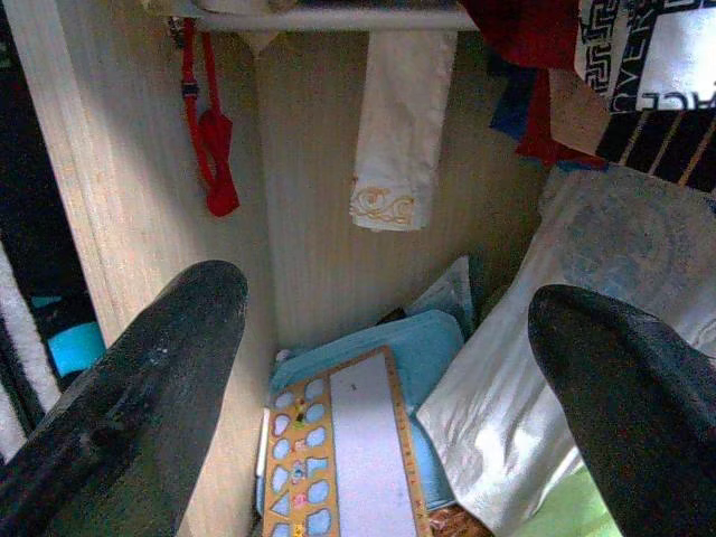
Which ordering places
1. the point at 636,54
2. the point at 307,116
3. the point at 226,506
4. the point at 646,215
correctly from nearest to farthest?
1. the point at 636,54
2. the point at 646,215
3. the point at 226,506
4. the point at 307,116

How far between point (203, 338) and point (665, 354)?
0.07 meters

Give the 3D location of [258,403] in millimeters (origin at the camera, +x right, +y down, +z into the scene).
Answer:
(-135, 180, 611)

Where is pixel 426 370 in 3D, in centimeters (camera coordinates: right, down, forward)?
(8.6, 13.1, 58.7)

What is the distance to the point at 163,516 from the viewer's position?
67mm

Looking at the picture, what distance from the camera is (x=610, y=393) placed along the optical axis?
0.07 m

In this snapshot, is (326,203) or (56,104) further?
(326,203)

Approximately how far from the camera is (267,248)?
649 millimetres

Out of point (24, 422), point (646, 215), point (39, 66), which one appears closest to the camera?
point (24, 422)

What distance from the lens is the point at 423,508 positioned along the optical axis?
47.4 centimetres

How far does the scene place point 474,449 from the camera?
0.48 metres

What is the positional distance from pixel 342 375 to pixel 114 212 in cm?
41.1

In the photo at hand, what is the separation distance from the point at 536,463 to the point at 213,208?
1.268 feet

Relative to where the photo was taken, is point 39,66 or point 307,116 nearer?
point 39,66

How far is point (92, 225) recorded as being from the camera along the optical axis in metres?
0.28

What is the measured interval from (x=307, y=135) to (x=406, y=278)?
249 millimetres

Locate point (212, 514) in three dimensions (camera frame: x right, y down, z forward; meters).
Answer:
(-0.147, 0.243, 0.452)

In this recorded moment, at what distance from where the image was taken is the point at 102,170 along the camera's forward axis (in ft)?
0.90

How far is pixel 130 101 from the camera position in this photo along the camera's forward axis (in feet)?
0.96

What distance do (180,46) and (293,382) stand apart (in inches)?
18.07

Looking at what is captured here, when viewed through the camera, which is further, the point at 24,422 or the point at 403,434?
the point at 403,434

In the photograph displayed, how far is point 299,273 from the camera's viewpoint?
0.68 metres

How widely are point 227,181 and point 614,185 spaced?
0.37m
